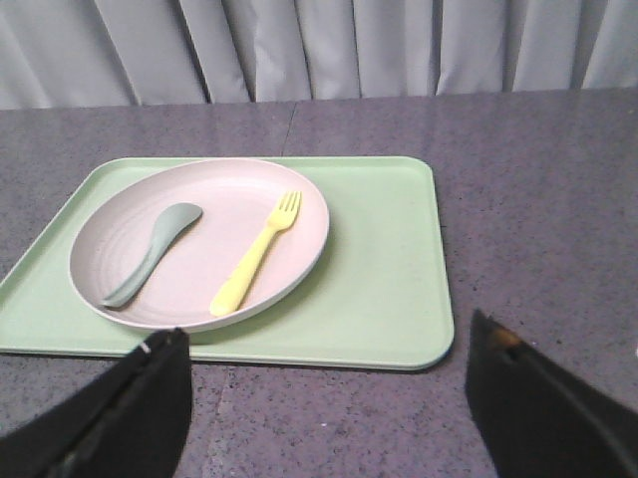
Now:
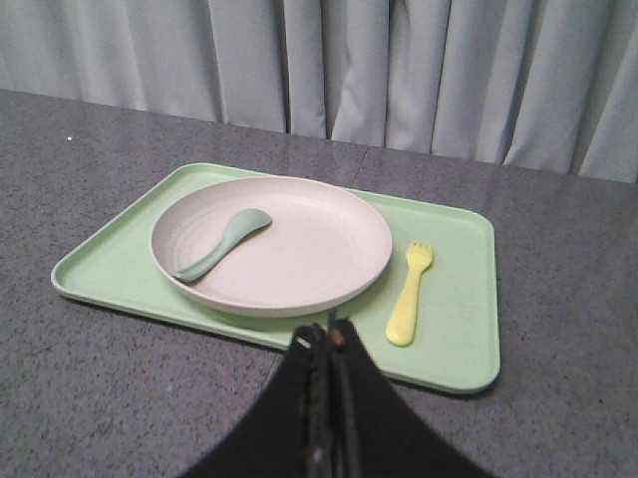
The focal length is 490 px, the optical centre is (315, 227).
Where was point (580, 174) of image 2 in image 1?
[514, 90]
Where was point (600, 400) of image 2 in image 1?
[558, 341]
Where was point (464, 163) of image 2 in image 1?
[396, 102]
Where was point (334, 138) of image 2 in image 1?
[259, 100]
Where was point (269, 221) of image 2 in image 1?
[200, 213]
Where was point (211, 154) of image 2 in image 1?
[129, 145]
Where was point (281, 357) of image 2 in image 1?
[233, 368]
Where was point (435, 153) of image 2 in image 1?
[365, 96]
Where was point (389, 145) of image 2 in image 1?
[317, 96]
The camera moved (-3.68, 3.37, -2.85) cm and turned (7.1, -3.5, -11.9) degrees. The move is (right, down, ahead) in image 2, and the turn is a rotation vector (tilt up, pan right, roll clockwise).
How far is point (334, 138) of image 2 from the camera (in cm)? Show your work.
Same point in image 1: (259, 100)
Lens distortion: small
With the camera's turn undone = (259, 100) rotated by (-7.1, 3.5, 11.9) degrees = (310, 158)
Shift in x = 310 - 334 = -24 px
Pixels from centre = 310 - 315 = -5 px
Depth = (focal length × move right - pixels from centre × move ahead) / shift = (490 × (-3.68) - (-5) × (-2.85)) / (-24) = (-1803.2 - 14.25) / (-24) = -1817.45 / (-24) = 75.7 cm
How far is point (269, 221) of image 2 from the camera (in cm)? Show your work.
Same point in image 1: (200, 213)
Lens distortion: small
With the camera's turn undone = (200, 213) rotated by (-7.1, 3.5, 11.9) degrees = (230, 253)
Shift in x = 230 - 269 = -39 px
Pixels from centre = 230 - 315 = -85 px
Depth = (focal length × move right - pixels from centre × move ahead) / shift = (490 × (-3.68) - (-85) × (-2.85)) / (-39) = (-1803.2 - 242.25) / (-39) = -2045.45 / (-39) = 52.4 cm
